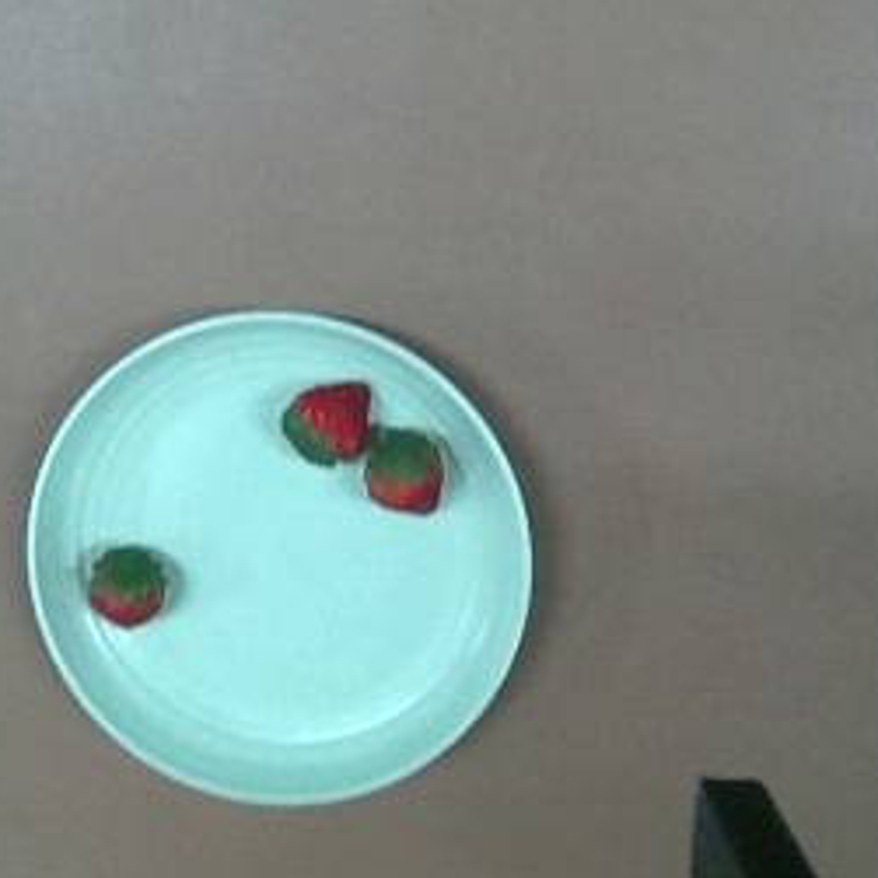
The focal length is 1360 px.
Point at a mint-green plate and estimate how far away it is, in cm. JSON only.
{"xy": [337, 634], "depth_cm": 55.3}
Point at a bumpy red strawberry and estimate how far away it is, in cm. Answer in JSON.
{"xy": [327, 418], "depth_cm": 51.9}
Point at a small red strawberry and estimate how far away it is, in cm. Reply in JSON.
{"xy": [127, 575], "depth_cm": 53.8}
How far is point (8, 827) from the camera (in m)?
0.582
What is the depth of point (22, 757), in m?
0.577
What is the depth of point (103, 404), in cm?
53.2
